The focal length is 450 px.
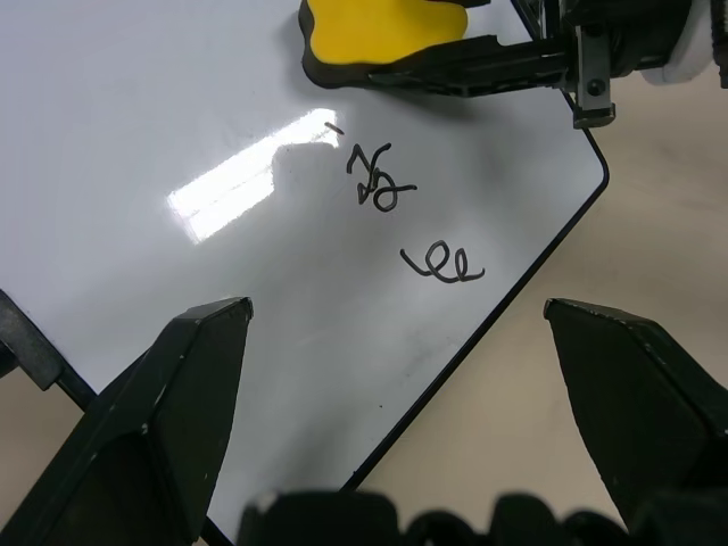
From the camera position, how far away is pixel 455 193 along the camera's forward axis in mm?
194

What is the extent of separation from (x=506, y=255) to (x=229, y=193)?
0.405 ft

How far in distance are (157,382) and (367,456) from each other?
0.108 m

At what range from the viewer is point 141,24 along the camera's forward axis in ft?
0.466

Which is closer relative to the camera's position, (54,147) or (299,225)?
(54,147)

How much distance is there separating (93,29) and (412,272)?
132 mm

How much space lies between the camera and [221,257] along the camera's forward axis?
143mm

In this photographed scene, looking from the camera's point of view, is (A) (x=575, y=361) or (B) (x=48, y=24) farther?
(B) (x=48, y=24)

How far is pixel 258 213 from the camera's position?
15.1 centimetres

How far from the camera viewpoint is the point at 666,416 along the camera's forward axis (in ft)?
0.218

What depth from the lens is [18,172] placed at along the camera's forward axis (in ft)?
0.393

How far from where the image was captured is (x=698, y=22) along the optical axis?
0.137 m

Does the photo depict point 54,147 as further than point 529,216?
No

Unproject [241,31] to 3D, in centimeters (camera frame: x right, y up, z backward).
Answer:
(-4.3, 8.7, -15.8)

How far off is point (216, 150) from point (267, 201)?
23mm

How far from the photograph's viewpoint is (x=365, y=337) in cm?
16.3

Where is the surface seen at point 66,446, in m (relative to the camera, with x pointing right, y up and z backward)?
(-0.038, -0.022, -0.057)
